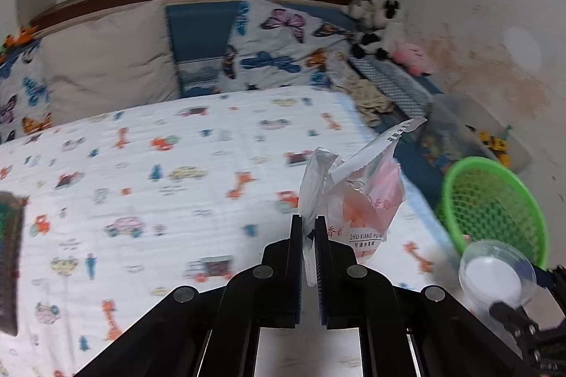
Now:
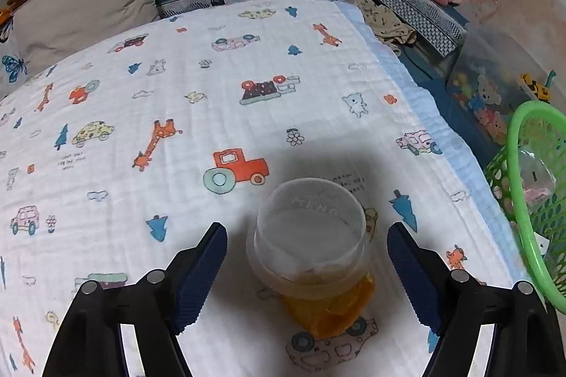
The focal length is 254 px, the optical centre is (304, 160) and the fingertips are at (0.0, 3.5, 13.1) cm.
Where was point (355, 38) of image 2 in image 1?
[350, 123]
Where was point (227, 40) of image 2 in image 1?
[269, 122]
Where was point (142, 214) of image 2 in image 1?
[241, 223]
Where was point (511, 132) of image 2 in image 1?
[446, 181]
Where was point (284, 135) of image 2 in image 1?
[316, 185]
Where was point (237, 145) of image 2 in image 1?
[291, 189]
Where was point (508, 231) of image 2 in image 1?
[444, 237]
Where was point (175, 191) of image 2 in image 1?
[260, 211]
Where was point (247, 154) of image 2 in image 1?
[297, 194]
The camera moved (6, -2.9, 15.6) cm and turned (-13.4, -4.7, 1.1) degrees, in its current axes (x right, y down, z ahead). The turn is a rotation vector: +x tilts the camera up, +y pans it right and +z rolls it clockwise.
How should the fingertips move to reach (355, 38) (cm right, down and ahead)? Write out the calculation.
Match in image 1: (350, 123)
Lens distortion: too large to triangulate
Estimated depth: about 28.1 cm
Right of the camera: about 6.2 cm
Down from the camera: about -15.0 cm
From the fingertips = (right, down, depth) - fingertips = (6.2, -15.0, 28.1) - (0.0, 3.5, 13.1) = (6.2, -18.5, 15.0) cm
Between the fingers? no
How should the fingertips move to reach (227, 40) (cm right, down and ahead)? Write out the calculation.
Match in image 1: (269, 122)
Lens distortion: too large to triangulate
Estimated depth: about 25.1 cm
Right of the camera: about -8.7 cm
Down from the camera: about -13.3 cm
From the fingertips = (right, down, depth) - fingertips = (-8.7, -13.3, 25.1) - (0.0, 3.5, 13.1) = (-8.7, -16.8, 12.0) cm
Between the fingers? no
